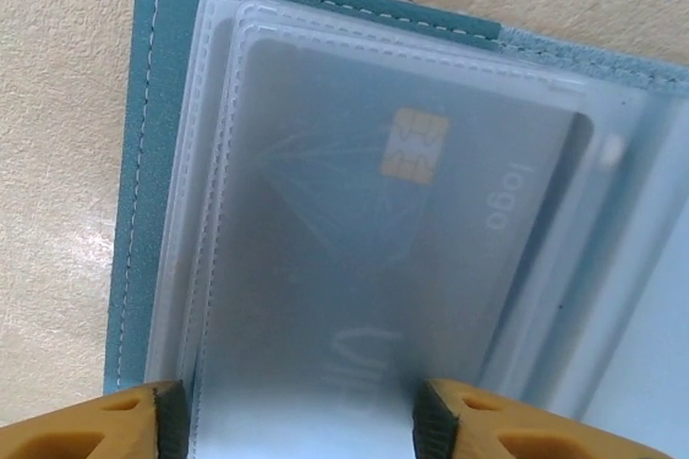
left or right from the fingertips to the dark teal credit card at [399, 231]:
Right
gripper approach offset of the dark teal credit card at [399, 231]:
0.007 meters
